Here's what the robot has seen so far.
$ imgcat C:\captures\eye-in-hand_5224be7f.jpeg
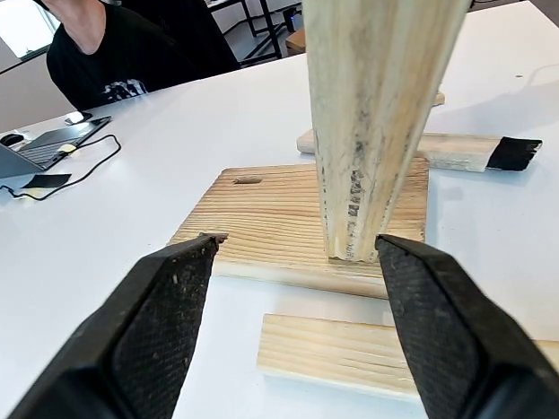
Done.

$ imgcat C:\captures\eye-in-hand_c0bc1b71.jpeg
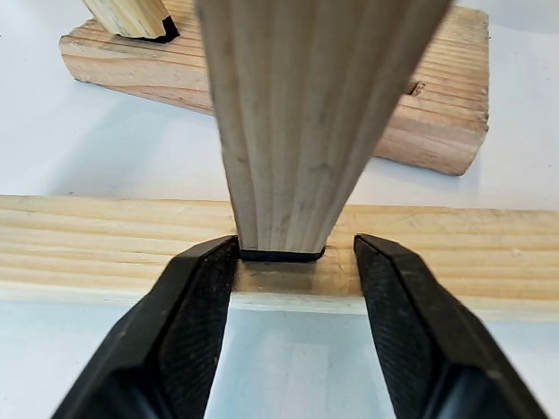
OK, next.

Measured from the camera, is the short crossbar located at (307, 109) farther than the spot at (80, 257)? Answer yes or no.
no
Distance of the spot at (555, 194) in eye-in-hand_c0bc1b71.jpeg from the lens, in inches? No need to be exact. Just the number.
6
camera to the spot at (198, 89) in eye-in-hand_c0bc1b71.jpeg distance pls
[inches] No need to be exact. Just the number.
7
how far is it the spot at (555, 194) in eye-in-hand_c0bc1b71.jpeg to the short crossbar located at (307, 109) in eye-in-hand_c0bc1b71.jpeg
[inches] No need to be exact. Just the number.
7
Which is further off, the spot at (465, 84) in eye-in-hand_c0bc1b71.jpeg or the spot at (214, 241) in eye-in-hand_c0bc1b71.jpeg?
spot at (465, 84) in eye-in-hand_c0bc1b71.jpeg
